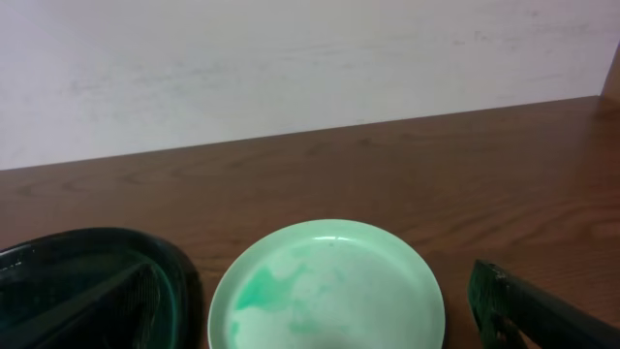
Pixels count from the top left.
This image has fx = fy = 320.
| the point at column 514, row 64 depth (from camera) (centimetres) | 56.2 |
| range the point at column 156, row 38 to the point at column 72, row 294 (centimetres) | 41.1 |
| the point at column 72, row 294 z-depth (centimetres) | 33.2 |
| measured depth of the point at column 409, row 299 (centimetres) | 26.8 |
